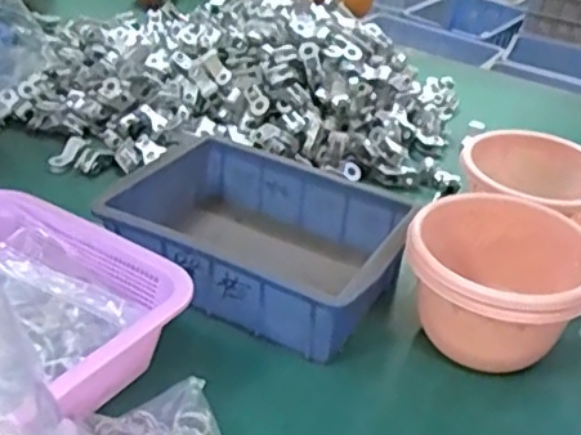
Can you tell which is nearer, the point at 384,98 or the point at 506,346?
the point at 506,346

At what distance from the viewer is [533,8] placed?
2603 millimetres

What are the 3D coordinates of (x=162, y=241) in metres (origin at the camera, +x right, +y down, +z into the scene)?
(-0.103, 0.019, 0.612)

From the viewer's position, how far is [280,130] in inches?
32.11

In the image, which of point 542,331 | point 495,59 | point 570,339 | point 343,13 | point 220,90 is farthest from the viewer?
point 495,59

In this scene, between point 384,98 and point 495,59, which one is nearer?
point 384,98

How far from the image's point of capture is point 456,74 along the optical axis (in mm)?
1180

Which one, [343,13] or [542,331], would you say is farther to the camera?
[343,13]

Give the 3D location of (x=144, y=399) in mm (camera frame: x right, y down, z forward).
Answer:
(-102, 128, 528)

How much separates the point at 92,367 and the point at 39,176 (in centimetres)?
39.5

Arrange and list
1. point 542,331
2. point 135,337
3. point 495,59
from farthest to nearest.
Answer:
point 495,59
point 542,331
point 135,337

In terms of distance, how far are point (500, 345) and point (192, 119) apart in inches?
17.96

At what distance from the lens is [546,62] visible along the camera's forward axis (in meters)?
2.48

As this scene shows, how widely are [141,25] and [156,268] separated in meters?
0.66

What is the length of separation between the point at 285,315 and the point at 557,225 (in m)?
0.23

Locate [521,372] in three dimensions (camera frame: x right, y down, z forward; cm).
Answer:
(18.6, 12.5, 59.5)

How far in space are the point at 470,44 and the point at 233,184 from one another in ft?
6.46

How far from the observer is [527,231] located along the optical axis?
610 mm

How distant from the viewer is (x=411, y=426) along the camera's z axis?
54.3 centimetres

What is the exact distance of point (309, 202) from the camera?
28.66 inches

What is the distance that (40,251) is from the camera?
587 mm

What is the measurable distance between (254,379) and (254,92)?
38.8 centimetres

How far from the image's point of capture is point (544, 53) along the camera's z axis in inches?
99.20
